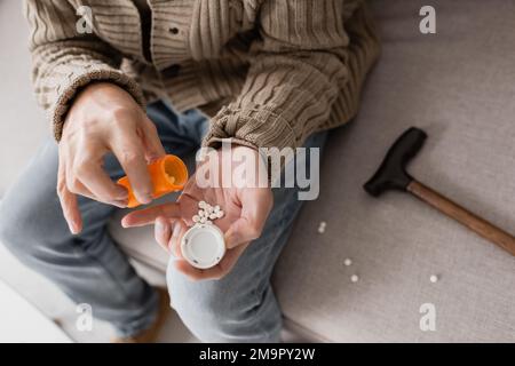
required jaw opening for the white plastic lid: 48 mm
real distance the orange pill bottle at (160,178) to the white plastic lid at (203,246): 91 mm
the orange pill bottle width (real): 36 mm
the orange pill bottle camera depth: 802 mm
